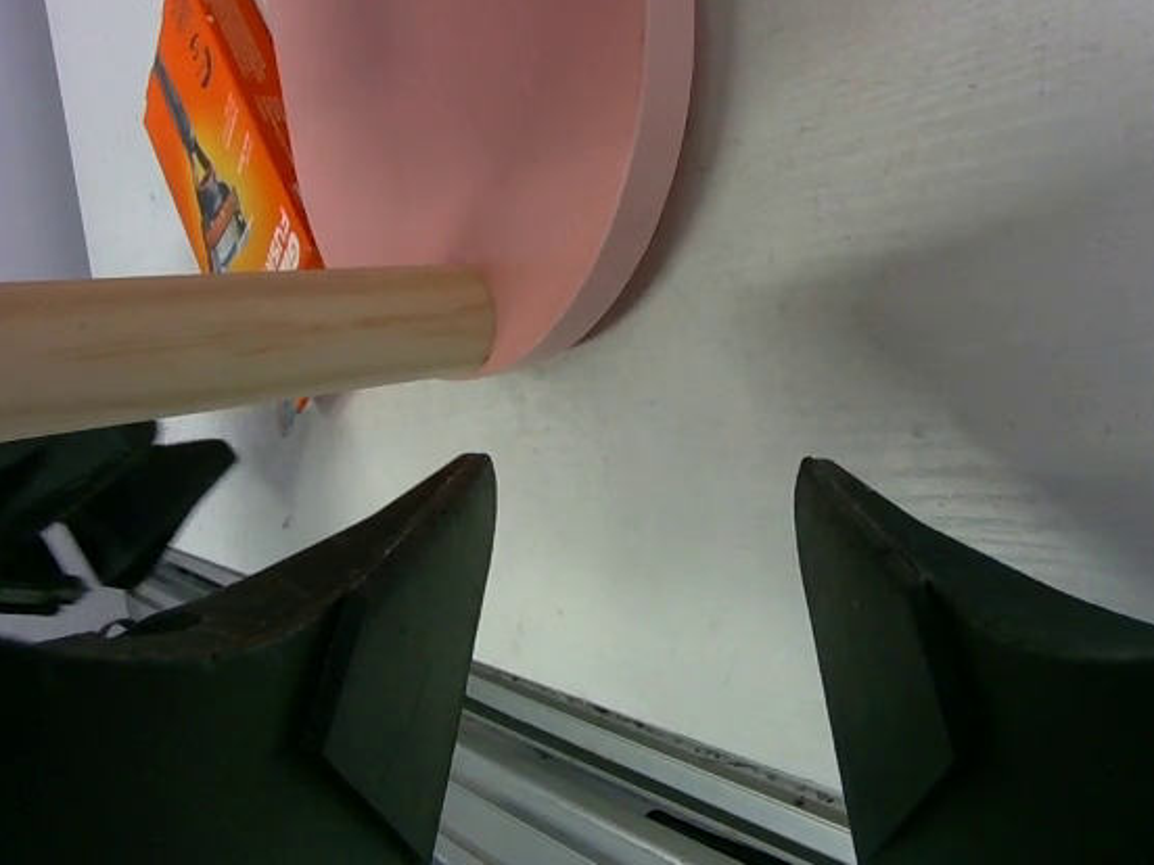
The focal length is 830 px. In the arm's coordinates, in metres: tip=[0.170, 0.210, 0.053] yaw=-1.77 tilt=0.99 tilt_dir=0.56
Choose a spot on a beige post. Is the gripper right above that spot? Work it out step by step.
Beige post: pixel (80, 354)
Going straight down, the gripper lands at: (799, 411)
Offset right in the picture ≈ -0.075 m
Offset up in the picture ≈ 0.018 m
Picture right, in the arm's axes = (cos(yaw), sin(yaw)) = (cos(-1.77), sin(-1.77)) = (-0.198, -0.980)
Picture up, in the arm's axes = (-sin(yaw), cos(yaw)) = (0.980, -0.198)
Move = offset right × picture right + offset up × picture up = -0.075 × (-0.198, -0.980) + 0.018 × (0.980, -0.198) = (0.032, 0.070) m
New position = tip + move = (0.170, 0.210) + (0.032, 0.070) = (0.202, 0.280) m
Distance to move = √(0.032² + 0.070²) = 0.077 m
Lined up (within 0.02 m)? 0.077 ≥ 0.02, so no
